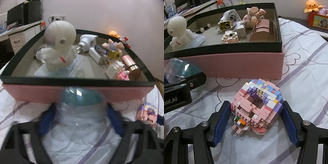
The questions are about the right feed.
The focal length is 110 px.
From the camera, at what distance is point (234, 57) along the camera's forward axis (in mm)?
126

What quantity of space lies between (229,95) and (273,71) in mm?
66

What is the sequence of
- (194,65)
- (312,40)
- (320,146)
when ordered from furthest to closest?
(312,40), (194,65), (320,146)

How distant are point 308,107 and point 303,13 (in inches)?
50.38

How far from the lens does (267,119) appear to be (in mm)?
91

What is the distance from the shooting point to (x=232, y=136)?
10.8 cm

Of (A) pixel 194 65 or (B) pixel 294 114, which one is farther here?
(A) pixel 194 65

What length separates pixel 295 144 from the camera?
61 millimetres

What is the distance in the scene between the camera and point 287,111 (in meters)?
0.092

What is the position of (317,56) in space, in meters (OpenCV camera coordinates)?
(0.127, -0.044, 0.153)

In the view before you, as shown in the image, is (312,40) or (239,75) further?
(312,40)

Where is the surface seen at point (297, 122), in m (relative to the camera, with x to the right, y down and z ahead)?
(0.041, 0.034, 0.074)

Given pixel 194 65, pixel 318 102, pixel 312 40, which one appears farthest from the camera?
pixel 312 40

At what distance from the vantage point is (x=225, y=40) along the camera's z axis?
16.0cm

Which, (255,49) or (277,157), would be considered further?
(255,49)

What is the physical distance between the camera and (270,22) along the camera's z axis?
0.168 meters

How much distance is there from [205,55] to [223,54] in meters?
0.026

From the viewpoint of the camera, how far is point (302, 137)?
61 mm

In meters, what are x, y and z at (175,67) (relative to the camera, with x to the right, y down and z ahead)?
(-0.105, -0.020, 0.130)

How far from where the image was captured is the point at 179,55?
13.9 centimetres

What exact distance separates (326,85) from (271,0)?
125.1 centimetres

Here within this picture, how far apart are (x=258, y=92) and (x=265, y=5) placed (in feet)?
0.890

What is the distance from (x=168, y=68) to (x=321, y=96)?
22.6cm
